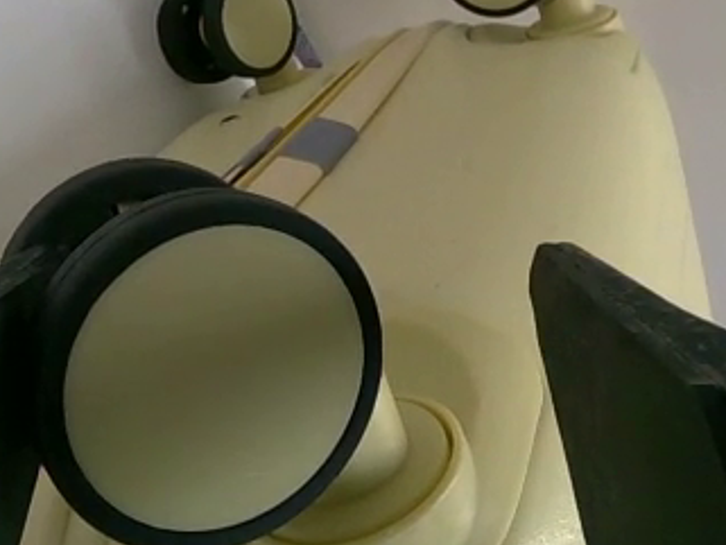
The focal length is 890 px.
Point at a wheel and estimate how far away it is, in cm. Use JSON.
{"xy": [209, 374], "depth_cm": 12.3}
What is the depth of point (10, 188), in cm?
34.7
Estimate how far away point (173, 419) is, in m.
0.12
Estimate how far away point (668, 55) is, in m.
0.55
